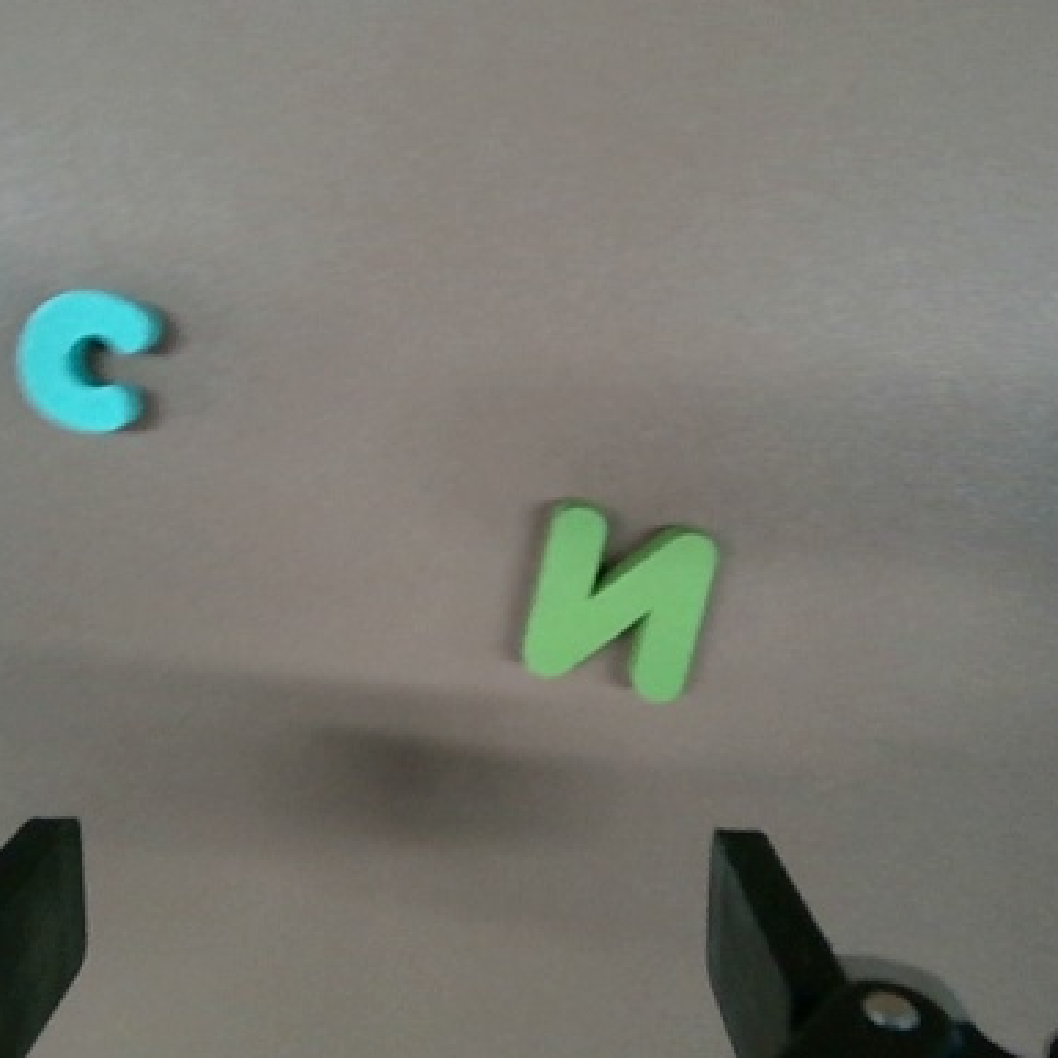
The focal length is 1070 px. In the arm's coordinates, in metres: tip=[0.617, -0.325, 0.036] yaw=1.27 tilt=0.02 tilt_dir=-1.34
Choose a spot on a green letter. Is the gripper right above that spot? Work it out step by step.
Green letter: pixel (655, 594)
Where the gripper would land: (415, 779)
Gap right in the picture ≈ 0.044 m
Gap up in the picture ≈ 0.038 m
Picture right, in the arm's axes = (cos(yaw), sin(yaw)) = (cos(1.27), sin(1.27)) = (0.296, 0.955)
Picture up, in the arm's axes = (-sin(yaw), cos(yaw)) = (-0.955, 0.296)
Move = gap right × picture right + gap up × picture up = 0.044 × (0.296, 0.955) + 0.038 × (-0.955, 0.296) = (-0.023, 0.053) m
New position = tip + move = (0.617, -0.325) + (-0.023, 0.053) = (0.594, -0.272) m
Distance to move = √((-0.023)² + 0.053²) = 0.058 m
Lined up (within 0.02 m)? 0.058 ≥ 0.02, so no
